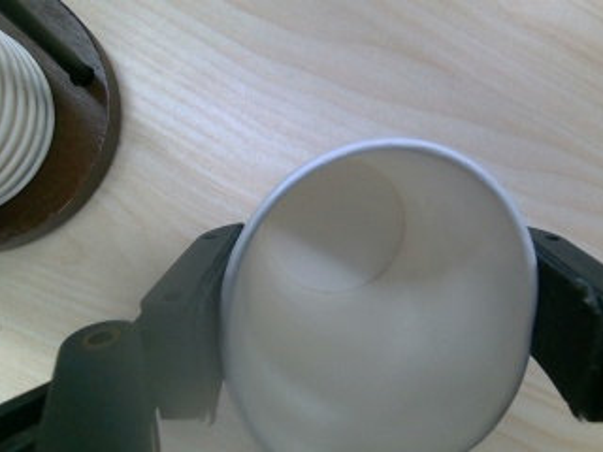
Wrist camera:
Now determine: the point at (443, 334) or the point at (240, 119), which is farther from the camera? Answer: point at (240, 119)
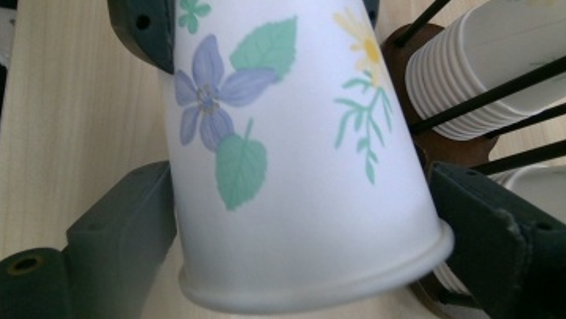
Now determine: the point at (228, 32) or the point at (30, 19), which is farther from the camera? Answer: point at (30, 19)
